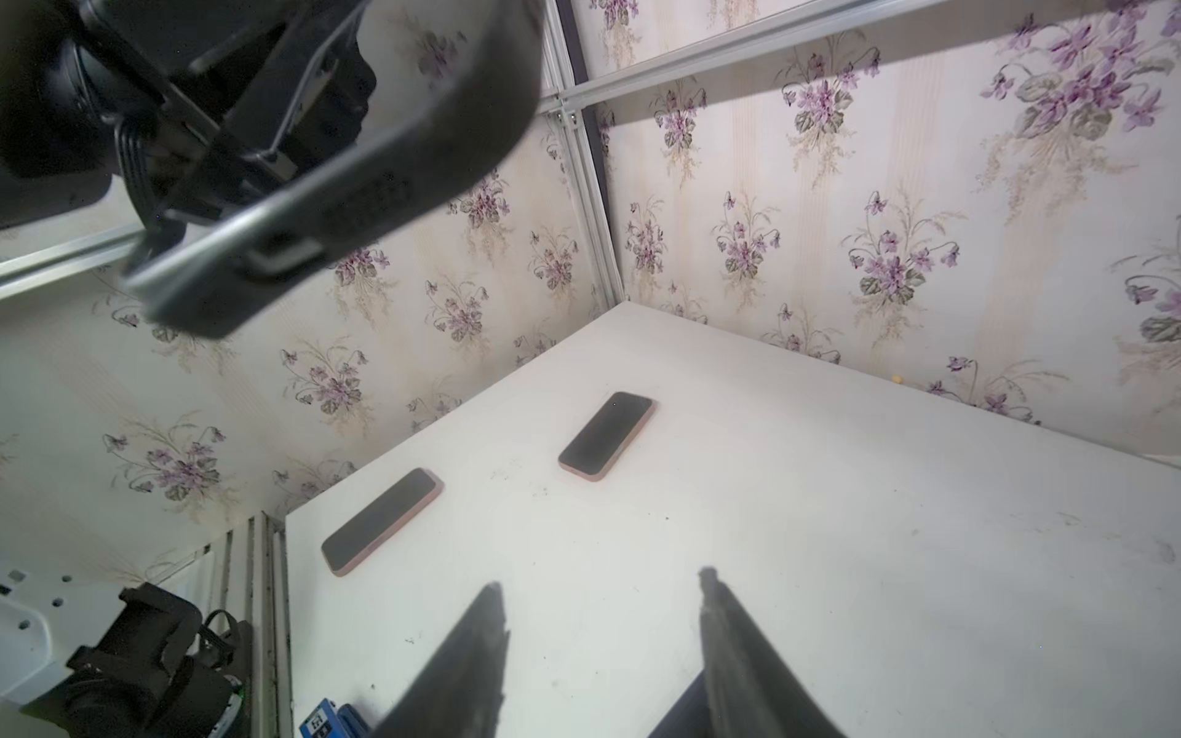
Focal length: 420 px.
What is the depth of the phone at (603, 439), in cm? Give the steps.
True span ~ 14.4 cm
Edge pixels: (575, 473), (641, 396)
Apparent span = sqrt((641 - 575)**2 + (473 - 396)**2) = 101 px
Depth = focal length * true span / apparent span = 420 * 14.4 / 101 = 59.9 cm
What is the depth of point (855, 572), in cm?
35.6
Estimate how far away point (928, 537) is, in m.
0.363
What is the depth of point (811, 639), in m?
0.326
